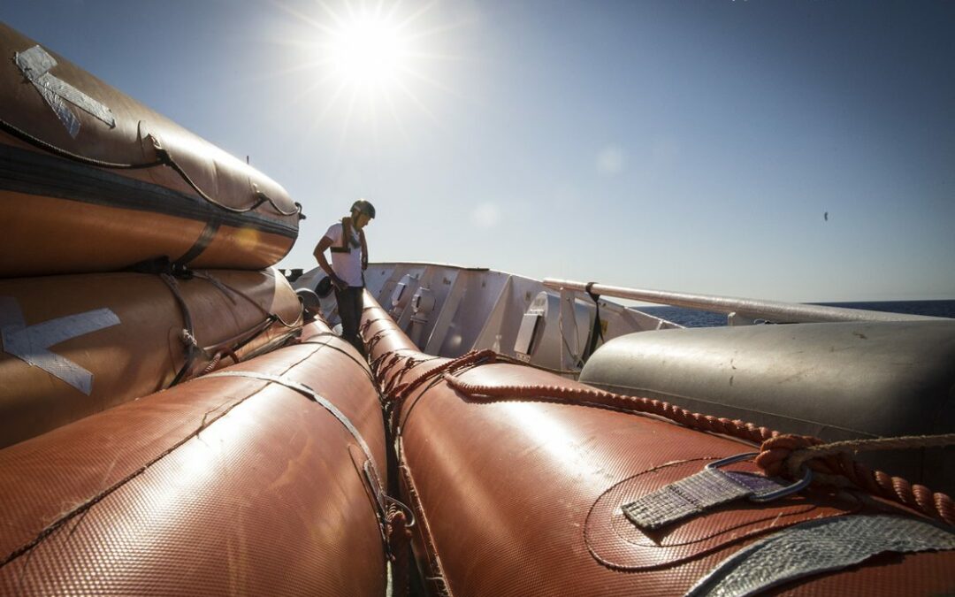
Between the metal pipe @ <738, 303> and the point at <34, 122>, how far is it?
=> 2.9 meters.
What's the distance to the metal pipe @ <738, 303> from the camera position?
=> 2.2 meters.
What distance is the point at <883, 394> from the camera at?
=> 1.3 meters.
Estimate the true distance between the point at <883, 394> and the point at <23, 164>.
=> 2.8 meters.
